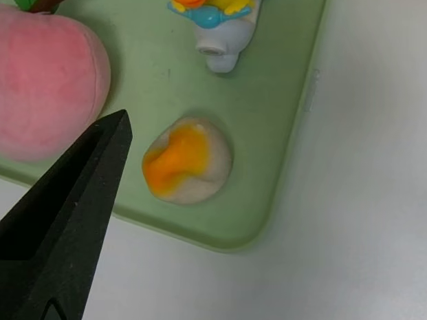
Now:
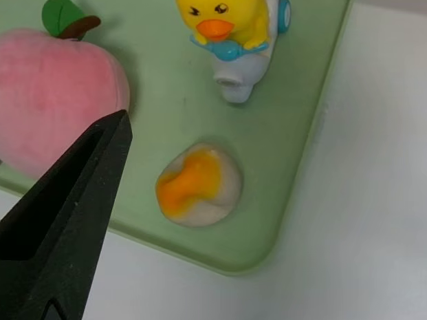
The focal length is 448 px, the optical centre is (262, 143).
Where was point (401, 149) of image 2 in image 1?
[397, 114]
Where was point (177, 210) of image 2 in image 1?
[166, 188]
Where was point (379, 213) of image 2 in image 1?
[375, 182]
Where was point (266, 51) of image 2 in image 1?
[250, 16]
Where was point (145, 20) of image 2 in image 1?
out of view
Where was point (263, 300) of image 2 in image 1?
[259, 275]
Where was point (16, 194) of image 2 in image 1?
[3, 179]
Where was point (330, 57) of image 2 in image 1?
[319, 19]
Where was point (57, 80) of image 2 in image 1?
[28, 58]
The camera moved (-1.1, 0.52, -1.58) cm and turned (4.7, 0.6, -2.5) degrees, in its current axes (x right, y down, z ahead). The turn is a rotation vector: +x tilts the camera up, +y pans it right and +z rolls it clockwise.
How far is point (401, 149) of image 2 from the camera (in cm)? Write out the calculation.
Same point in image 1: (397, 114)
Lens distortion: small
With the camera's turn undone = (397, 114) rotated by (-4.7, -0.6, 2.5) degrees = (392, 157)
Parallax in x = 392 - 401 = -9 px, too small to triangulate
Depth by eye ≈ 32.2 cm
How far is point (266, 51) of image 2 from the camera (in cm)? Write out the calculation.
Same point in image 1: (250, 16)
Lens distortion: small
With the camera's turn undone = (250, 16) rotated by (-4.7, -0.6, 2.5) degrees = (250, 54)
Parallax in x = 250 - 266 = -16 px
Pixels from centre = 250 - 262 = -12 px
Depth = (focal length * move right - pixels from centre * move ahead) / parallax = (448 * (-1.1) - (-12) * (-1.58)) / (-16) = (-492.8 - 18.96) / (-16) = -511.76 / (-16) = 32.0 cm
